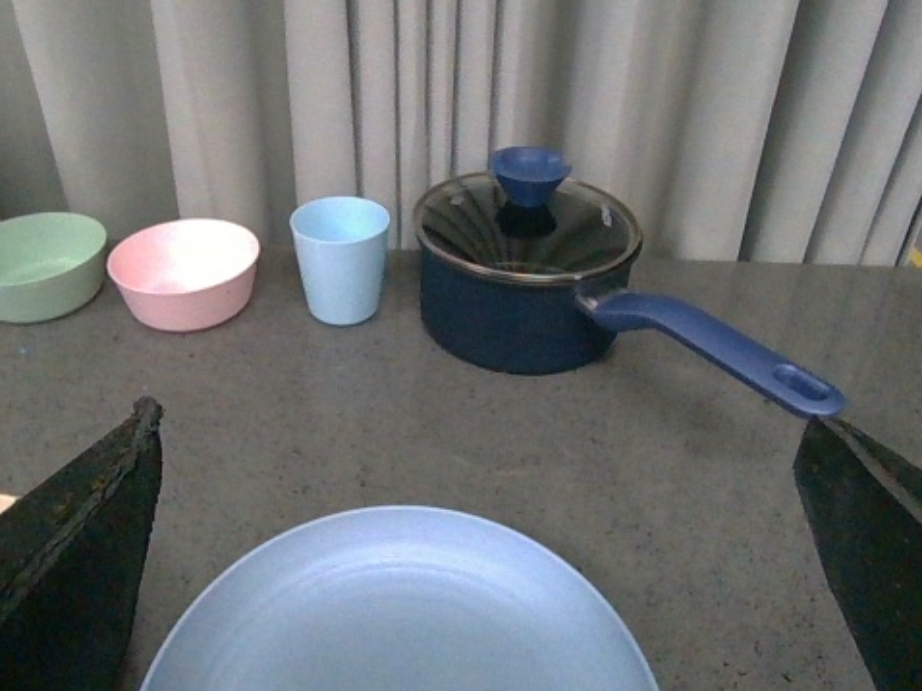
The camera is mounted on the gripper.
The distance separating the light blue plate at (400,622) from the fingertips is 0.314 meters.
